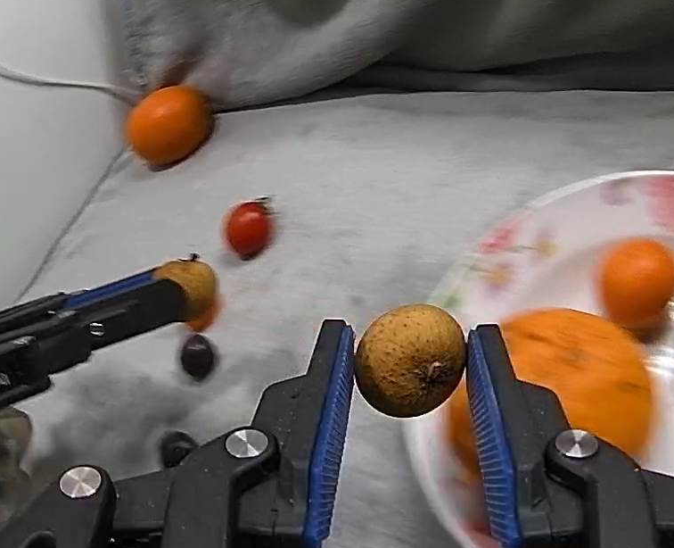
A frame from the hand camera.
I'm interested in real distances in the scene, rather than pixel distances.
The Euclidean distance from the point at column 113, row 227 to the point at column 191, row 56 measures 0.164 m.
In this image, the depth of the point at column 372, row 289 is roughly 0.288 m.
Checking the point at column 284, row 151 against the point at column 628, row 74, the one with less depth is the point at column 628, row 74.
